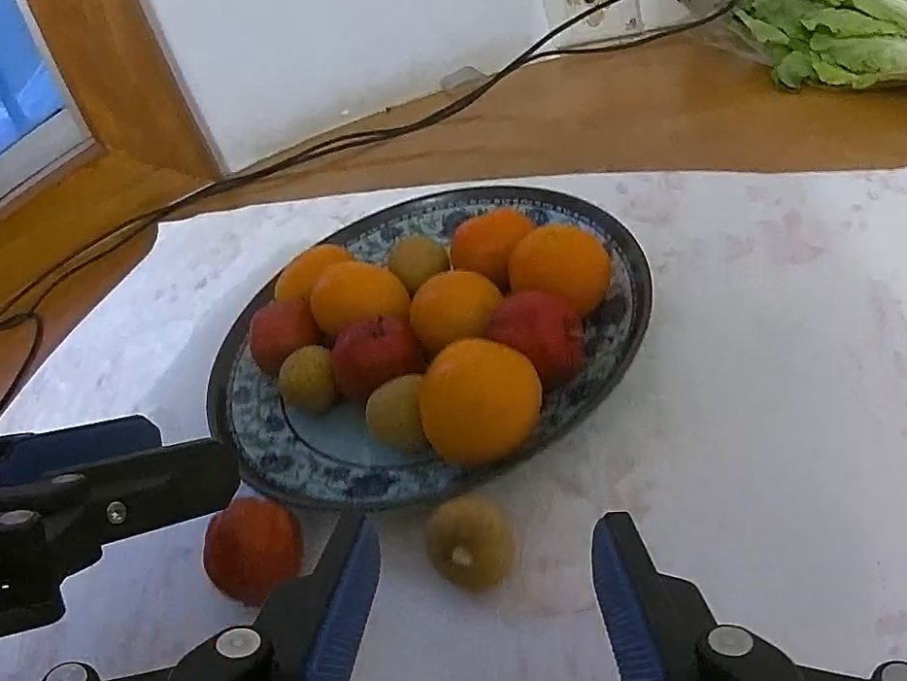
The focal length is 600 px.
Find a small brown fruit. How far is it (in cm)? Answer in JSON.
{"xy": [471, 544], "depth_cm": 14.8}
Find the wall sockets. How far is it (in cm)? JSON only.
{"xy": [648, 11], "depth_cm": 47.9}
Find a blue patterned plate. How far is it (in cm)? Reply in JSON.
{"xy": [333, 486], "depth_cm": 18.4}
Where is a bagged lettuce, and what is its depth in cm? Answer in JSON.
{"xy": [862, 29], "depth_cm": 31.4}
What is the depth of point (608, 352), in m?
0.193
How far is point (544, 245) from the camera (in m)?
0.201
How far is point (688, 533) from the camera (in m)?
0.154
